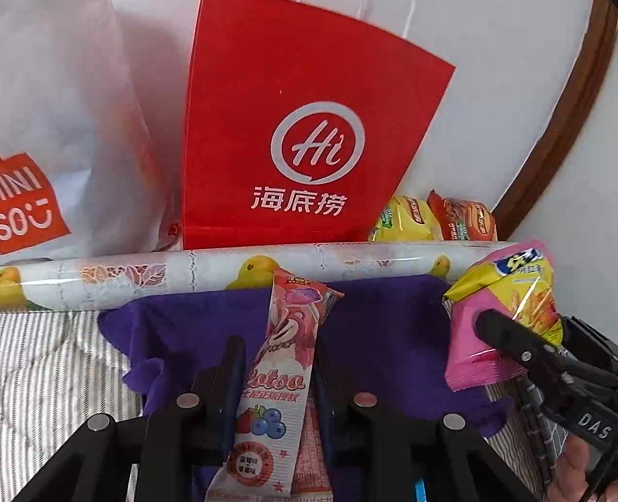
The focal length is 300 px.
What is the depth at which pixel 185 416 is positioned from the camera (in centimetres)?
6.3

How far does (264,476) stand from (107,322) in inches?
9.05

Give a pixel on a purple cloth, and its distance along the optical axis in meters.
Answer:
(381, 329), 0.317 meters

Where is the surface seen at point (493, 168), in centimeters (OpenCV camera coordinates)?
(39.9, -17.8, 53.0)

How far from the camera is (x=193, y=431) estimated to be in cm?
6.3

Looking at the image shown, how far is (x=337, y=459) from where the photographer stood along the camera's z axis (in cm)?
6.1

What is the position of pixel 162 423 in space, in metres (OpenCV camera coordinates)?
(-0.036, 0.043, 0.058)

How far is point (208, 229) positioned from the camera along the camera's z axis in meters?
0.288

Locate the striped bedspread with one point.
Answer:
[14, 382]

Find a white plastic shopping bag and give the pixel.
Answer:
[24,117]

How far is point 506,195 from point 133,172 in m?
0.747

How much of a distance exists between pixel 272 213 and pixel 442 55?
32.9 cm

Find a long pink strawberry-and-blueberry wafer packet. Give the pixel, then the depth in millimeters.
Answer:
(275, 397), 87 millimeters

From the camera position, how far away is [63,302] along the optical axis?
0.192 metres

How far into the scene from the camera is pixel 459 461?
0.162 ft

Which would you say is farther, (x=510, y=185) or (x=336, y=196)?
(x=510, y=185)

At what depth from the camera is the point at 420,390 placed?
0.276 meters

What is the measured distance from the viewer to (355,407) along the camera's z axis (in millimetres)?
72

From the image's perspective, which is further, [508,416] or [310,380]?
[508,416]

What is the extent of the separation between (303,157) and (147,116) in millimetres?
182

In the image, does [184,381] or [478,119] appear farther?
[478,119]
